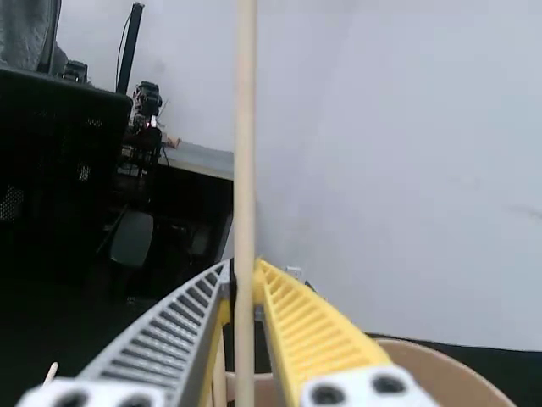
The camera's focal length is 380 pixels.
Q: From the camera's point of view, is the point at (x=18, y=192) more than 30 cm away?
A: Yes.
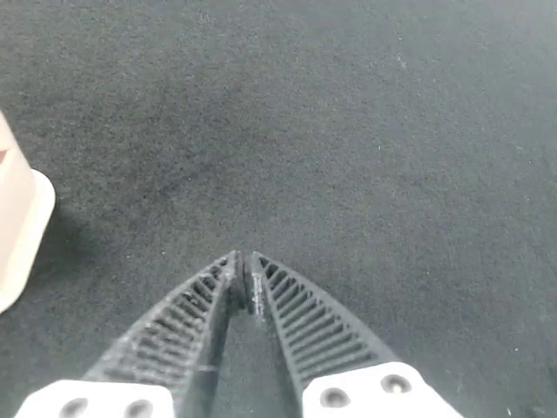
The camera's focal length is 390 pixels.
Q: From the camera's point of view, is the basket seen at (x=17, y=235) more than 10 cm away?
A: Yes.
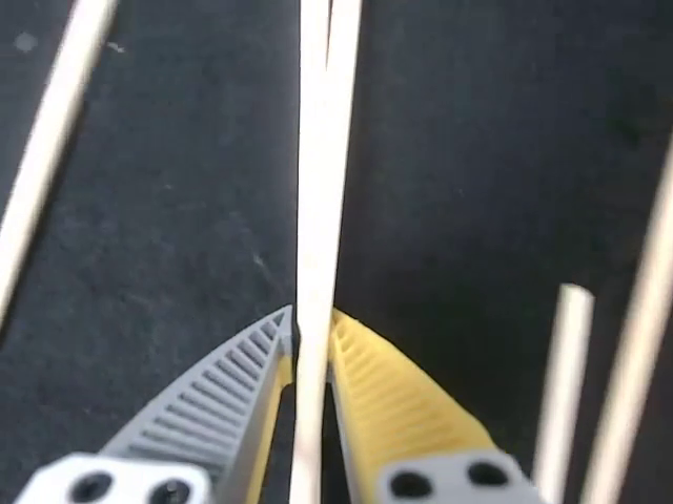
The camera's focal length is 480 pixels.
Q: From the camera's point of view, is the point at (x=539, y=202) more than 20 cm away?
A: No.
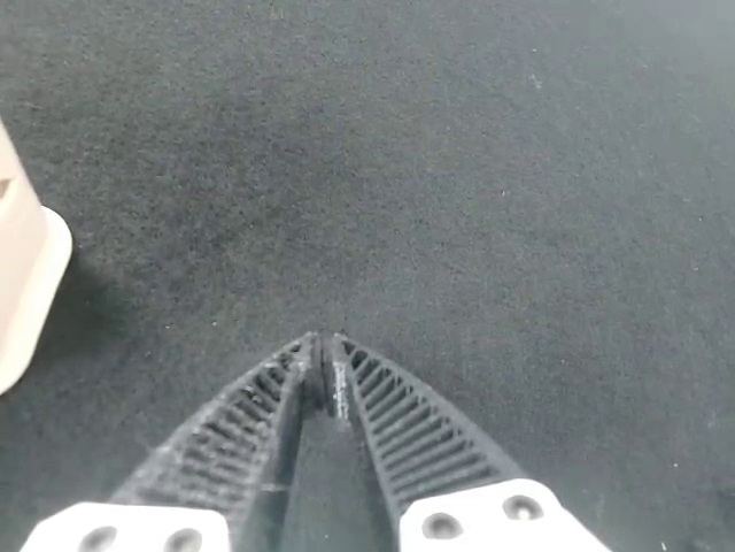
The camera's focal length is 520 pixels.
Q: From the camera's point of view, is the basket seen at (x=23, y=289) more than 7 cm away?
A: Yes.
